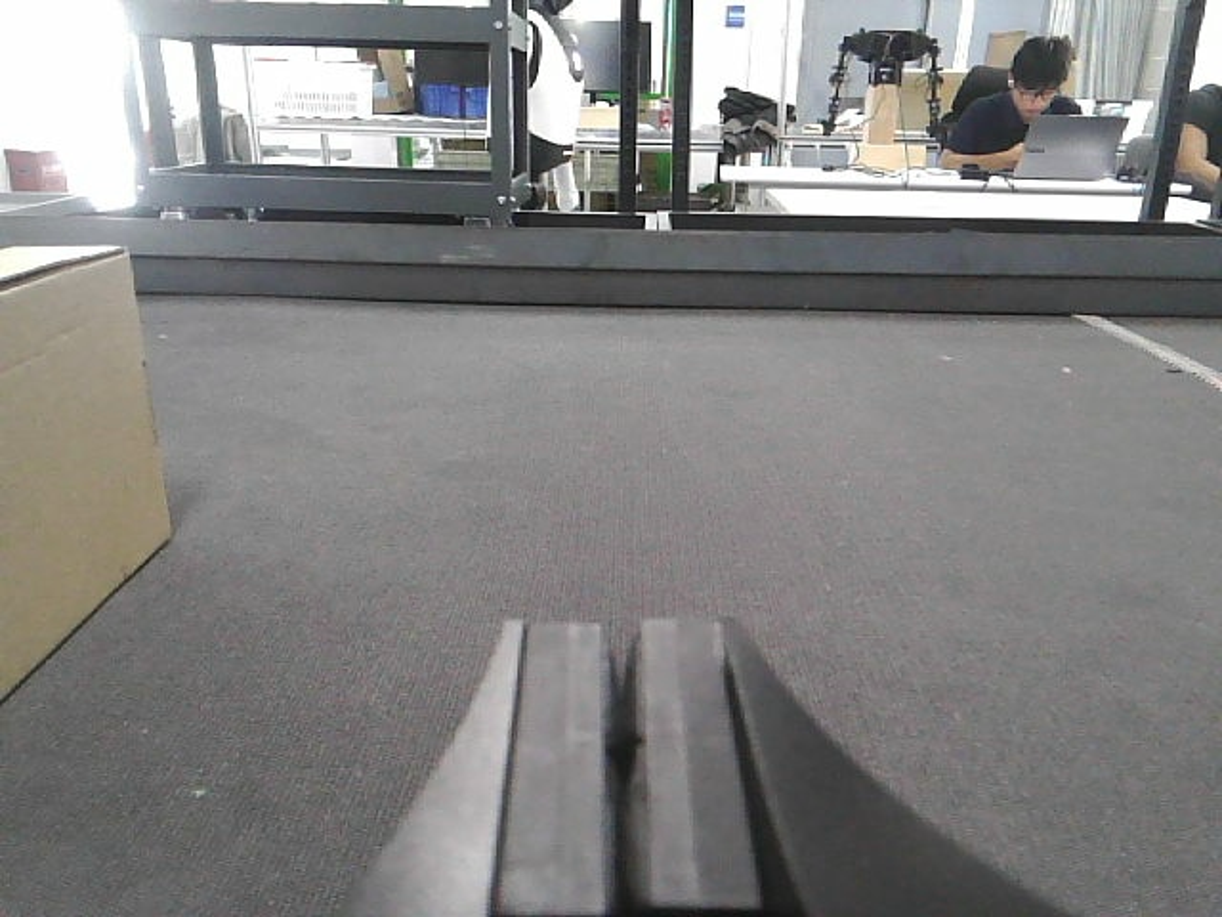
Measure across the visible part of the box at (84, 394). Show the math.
Physical size ≈ 16.4 cm
Endpoints: (84, 249), (84, 618)
Apparent size = 618 − 249 = 369 px
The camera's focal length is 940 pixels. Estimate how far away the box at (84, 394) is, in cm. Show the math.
Depth = focal length × physical size ÷ apparent size = 940 × 16.4 ÷ 369 = 41.8 cm
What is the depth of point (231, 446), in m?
0.624
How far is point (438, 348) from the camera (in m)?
0.856
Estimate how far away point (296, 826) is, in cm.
31.0
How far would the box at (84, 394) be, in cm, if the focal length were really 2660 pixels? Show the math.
Depth = focal length × physical size ÷ apparent size = 2660 × 16.4 ÷ 369 = 118.2 cm
